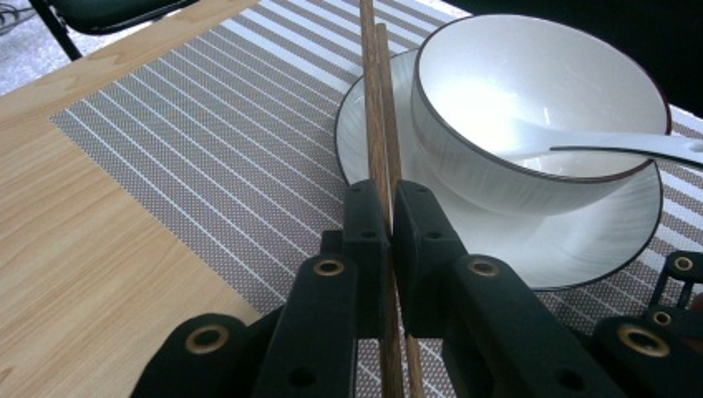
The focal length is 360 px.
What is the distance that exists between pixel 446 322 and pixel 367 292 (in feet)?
0.060

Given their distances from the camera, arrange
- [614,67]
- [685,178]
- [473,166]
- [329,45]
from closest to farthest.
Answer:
[473,166]
[614,67]
[685,178]
[329,45]

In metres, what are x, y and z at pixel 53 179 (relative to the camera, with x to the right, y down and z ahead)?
(-0.181, -0.011, 0.217)

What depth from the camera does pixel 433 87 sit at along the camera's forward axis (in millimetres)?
191

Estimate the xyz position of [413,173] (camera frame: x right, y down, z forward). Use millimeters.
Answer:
(38, -15, 217)

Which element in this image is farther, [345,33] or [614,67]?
[345,33]

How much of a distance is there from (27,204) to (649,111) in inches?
13.04

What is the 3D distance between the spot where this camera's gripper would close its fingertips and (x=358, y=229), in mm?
31

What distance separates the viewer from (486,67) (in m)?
0.200

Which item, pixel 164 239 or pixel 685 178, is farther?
pixel 685 178

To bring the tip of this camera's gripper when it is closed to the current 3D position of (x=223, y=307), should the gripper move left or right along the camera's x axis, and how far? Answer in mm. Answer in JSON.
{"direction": "left", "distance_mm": 74}

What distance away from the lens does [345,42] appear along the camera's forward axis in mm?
298

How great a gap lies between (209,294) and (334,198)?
0.279 ft

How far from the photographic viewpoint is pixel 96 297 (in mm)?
179

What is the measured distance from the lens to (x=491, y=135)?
198mm

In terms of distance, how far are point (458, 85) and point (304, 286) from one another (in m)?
0.170

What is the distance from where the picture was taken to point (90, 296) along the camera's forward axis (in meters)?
0.179

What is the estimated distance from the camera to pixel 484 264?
0.073 m

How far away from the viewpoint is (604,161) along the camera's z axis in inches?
6.08

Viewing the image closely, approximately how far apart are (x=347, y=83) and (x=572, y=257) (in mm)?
186

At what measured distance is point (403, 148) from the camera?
0.226 meters

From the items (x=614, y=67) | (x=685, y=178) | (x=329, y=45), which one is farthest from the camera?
(x=329, y=45)

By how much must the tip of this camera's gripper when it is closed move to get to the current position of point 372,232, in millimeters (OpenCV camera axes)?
(-6, 1, -30)

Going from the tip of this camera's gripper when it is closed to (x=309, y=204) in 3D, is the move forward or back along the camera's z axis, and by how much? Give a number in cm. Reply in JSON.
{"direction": "forward", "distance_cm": 9.9}

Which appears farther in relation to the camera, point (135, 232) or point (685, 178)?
point (685, 178)

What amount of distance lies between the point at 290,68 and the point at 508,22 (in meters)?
0.156

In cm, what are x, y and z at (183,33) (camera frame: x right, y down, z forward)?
(-14.1, -13.9, 30.1)
